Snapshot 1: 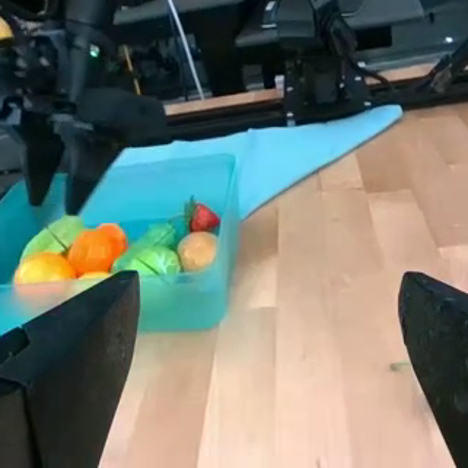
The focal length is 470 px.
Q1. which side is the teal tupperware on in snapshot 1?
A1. left

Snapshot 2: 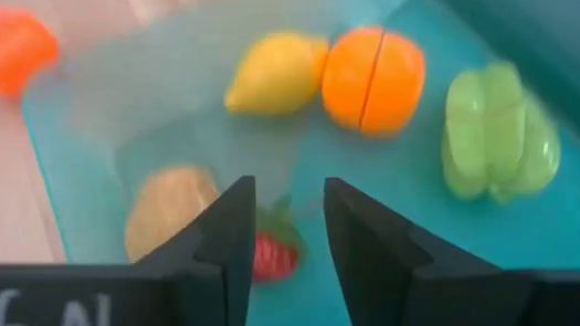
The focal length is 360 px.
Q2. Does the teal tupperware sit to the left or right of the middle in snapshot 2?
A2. right

